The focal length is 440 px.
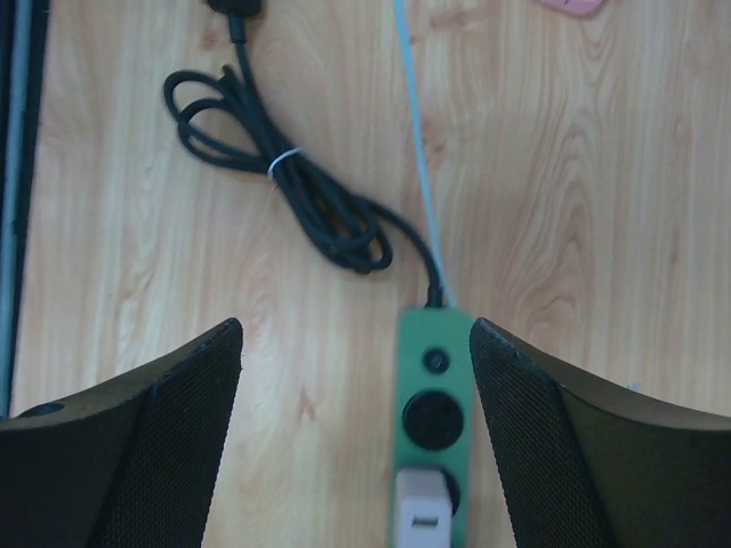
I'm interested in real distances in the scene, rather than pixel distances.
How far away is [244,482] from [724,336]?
334 mm

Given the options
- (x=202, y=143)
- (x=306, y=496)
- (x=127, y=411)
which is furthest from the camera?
(x=306, y=496)

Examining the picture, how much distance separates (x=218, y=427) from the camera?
4.82 inches

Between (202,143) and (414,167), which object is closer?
(202,143)

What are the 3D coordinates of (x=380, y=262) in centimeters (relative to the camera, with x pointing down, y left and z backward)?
(-0.6, -1.2, -27.1)

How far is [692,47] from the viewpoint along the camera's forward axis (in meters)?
0.298

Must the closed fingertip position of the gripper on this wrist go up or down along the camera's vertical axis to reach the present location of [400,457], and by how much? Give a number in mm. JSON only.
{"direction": "down", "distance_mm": 90}

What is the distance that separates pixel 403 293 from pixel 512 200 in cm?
9.7

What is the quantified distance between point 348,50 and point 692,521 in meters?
0.313

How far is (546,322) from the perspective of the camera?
0.963 feet

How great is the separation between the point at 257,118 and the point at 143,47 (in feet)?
0.393

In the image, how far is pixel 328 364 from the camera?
0.972ft

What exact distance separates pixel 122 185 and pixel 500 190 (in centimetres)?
26.0

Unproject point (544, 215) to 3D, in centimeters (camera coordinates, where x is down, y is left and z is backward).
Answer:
(-3.8, -12.4, -29.6)

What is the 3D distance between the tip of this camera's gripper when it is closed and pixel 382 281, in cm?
15.0

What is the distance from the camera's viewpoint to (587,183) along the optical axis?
11.67 inches

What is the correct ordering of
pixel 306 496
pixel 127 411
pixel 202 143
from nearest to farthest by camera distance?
1. pixel 127 411
2. pixel 202 143
3. pixel 306 496

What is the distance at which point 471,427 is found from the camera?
292 mm

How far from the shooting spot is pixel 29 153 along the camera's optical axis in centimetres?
30.9

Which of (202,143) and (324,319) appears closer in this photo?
(202,143)

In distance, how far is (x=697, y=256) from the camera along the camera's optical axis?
29.2cm

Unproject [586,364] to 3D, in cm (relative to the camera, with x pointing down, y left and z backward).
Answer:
(6.2, -15.0, -29.2)

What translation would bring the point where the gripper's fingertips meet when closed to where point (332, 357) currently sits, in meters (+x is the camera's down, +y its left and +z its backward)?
(0.037, 0.017, -0.147)

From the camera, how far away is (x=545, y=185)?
29.7 cm

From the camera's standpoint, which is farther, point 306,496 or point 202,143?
point 306,496

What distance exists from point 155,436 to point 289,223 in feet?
0.738

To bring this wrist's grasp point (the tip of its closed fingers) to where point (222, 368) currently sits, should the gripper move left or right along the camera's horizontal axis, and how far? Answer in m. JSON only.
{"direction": "left", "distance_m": 0.038}
